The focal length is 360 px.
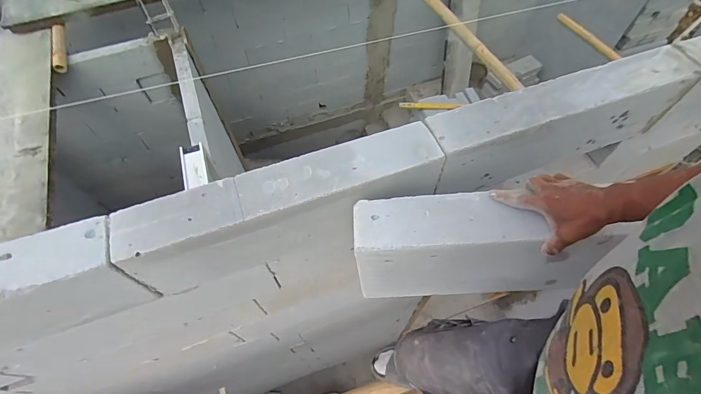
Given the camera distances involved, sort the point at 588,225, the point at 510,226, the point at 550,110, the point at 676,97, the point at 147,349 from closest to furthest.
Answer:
1. the point at 588,225
2. the point at 510,226
3. the point at 550,110
4. the point at 676,97
5. the point at 147,349

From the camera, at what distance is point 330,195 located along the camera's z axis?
0.645m

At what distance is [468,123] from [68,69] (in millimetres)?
2540

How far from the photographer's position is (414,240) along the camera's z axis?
565 mm

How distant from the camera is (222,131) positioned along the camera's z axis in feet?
8.672

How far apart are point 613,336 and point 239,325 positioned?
3.422 feet

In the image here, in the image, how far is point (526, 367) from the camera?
510 mm

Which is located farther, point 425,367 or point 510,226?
point 425,367

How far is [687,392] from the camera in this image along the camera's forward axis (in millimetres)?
176

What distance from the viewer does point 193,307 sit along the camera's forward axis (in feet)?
2.774

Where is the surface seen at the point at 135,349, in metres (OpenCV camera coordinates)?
(-0.571, 0.405, 0.959)

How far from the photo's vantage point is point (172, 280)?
0.709 metres

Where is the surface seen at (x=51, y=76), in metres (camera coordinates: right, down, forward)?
(-1.801, -0.728, 2.176)

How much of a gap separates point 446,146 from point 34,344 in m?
0.910

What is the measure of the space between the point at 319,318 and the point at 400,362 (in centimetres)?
72.9

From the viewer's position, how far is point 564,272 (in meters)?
0.635

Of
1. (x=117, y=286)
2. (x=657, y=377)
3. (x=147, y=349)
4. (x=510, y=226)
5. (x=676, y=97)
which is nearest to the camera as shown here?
(x=657, y=377)

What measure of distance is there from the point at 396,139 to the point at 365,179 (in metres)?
0.108

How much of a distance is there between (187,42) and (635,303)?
2544mm

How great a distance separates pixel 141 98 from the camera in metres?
2.473

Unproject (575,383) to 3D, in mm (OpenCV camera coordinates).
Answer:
(176, 145, 281)

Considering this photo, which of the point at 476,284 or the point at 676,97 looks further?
the point at 676,97
